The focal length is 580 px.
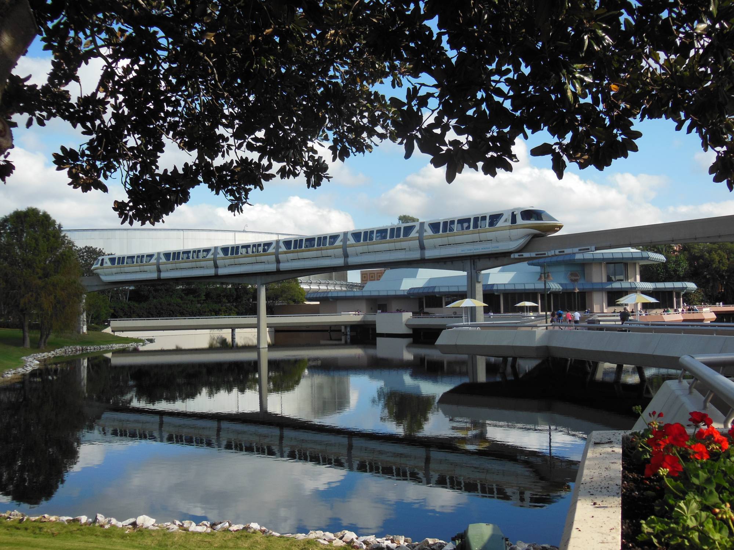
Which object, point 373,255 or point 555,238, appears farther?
point 373,255

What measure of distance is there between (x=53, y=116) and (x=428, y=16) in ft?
20.5

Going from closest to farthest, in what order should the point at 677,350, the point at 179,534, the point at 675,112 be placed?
the point at 675,112 → the point at 179,534 → the point at 677,350

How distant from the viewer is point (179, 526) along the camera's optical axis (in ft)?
29.3

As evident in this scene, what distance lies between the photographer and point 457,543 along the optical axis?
7.25 meters

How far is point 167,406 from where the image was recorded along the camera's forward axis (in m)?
21.4

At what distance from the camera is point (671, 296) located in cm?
5991

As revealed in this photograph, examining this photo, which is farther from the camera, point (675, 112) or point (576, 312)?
point (576, 312)

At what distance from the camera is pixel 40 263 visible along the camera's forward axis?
132ft

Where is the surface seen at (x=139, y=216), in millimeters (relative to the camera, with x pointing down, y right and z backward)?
(-884, -3413, -8727)

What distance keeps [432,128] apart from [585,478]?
10.3 feet

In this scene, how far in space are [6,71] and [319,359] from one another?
119ft

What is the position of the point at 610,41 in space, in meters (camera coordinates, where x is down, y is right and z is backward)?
(-1.94, 2.03, -4.84)

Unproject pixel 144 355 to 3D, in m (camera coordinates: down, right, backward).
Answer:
(6.03, -16.61, -43.31)

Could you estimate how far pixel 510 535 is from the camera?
28.3 feet

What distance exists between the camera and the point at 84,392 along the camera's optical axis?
23984 millimetres

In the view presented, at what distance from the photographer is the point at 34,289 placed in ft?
126

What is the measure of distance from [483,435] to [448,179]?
11.6 m

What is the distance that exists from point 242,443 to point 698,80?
43.2 ft

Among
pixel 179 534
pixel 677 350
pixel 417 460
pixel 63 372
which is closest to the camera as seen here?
pixel 179 534

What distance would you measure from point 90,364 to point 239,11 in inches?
1335

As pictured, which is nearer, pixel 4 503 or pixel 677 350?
pixel 4 503

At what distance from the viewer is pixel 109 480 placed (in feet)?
39.1
